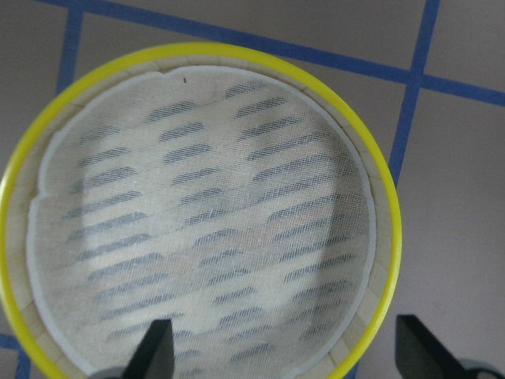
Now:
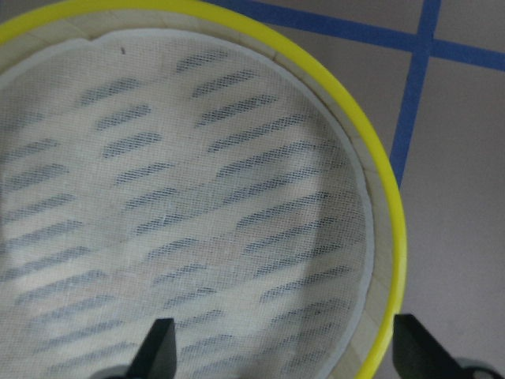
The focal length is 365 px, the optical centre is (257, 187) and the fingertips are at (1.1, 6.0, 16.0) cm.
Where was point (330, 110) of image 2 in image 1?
[344, 130]
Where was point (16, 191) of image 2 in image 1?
[95, 188]
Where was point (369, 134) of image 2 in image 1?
[374, 149]
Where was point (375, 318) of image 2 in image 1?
[376, 292]
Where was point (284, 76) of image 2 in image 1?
[309, 103]
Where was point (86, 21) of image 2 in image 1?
[163, 60]
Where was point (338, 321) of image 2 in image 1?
[347, 297]
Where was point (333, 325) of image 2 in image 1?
[342, 300]
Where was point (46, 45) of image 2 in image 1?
[130, 76]
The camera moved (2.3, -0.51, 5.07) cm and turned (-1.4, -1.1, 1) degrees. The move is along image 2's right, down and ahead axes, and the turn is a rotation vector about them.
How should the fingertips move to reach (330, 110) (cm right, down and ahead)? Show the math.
In image 1: (344, 130)
Lens distortion: small
Without the rotation = (344, 130) rotated by (1.4, 1.1, -1) degrees = (351, 119)
Disparity in x = 351 − 330 = 21 px
Pixels from centre = 351 − 257 = 94 px
Depth = (focal length × move right − pixels from centre × move ahead) ÷ disparity = (365 × 2.3 − 94 × 5.07) ÷ 21 = (839.5 − 476.58) ÷ 21 = 362.92 ÷ 21 = 17.3 cm
Right of the camera = (x − centre x) × depth ÷ focal length = (330 − 257) × 17.3 ÷ 365 = 3.5 cm
Down from the camera = (y − centre y) × depth ÷ focal length = (110 − 187) × 17.3 ÷ 365 = -3.6 cm
Offset = (right, down, depth) − fingertips = (3.5, -3.6, 17.3) − (1.1, 6.0, 16.0) = (2.4, -9.6, 1.3) cm
Between the fingers? no
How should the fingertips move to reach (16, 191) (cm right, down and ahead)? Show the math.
In image 1: (95, 188)
Lens distortion: small
Without the rotation = (95, 188) rotated by (1.4, 1.1, -1) degrees = (103, 182)
Disparity in x = 103 − 16 = 87 px
Pixels from centre = 103 − 257 = -154 px
Depth = (focal length × move right − pixels from centre × move ahead) ÷ disparity = (365 × 2.3 − (-154) × 5.07) ÷ 87 = (839.5 − (-780.78)) ÷ 87 = 1620.28 ÷ 87 = 18.6 cm
Right of the camera = (x − centre x) × depth ÷ focal length = (16 − 257) × 18.6 ÷ 365 = -12.3 cm
Down from the camera = (y − centre y) × depth ÷ focal length = (191 − 187) × 18.6 ÷ 365 = 0.2 cm
Offset = (right, down, depth) − fingertips = (-12.3, 0.2, 18.6) − (1.1, 6.0, 16.0) = (-13.4, -5.8, 2.6) cm
Between the fingers? no
